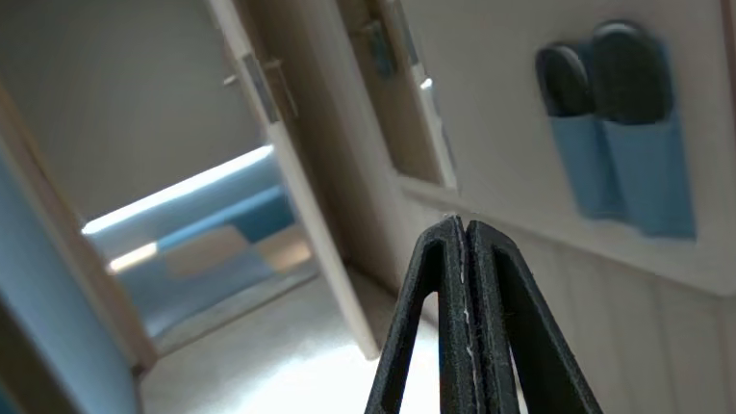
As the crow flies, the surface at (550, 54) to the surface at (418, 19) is 0.44 m.
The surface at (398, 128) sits 1.68 m from the camera.
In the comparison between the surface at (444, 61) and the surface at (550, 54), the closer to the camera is the surface at (550, 54).
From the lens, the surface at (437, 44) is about 1.32 m away.
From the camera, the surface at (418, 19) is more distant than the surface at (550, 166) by 0.18 m.
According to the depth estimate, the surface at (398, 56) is 1.49 m from the camera.
